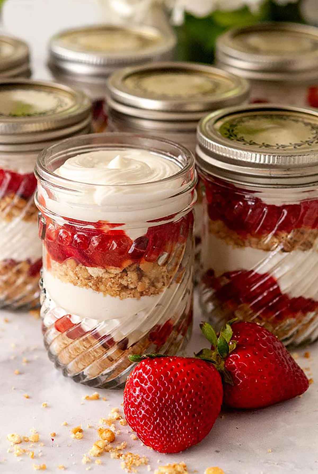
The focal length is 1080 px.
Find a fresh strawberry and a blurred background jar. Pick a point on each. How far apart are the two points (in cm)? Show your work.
Fresh strawberry: at (253, 366), depth ≈ 44.8 cm
Blurred background jar: at (171, 103), depth ≈ 53.9 cm
Gap across the image ≈ 12.5 cm
Depth gap = 53.9 - 44.8 = 9.1 cm
Straight-line distance = √(gap across the image² + depth gap²) = √(12.5² + 9.1²) = 15.5 cm
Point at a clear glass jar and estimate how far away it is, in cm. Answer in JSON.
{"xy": [115, 262], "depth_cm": 45.1}
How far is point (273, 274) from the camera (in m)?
0.490
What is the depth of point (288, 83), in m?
0.616
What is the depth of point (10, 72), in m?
0.608
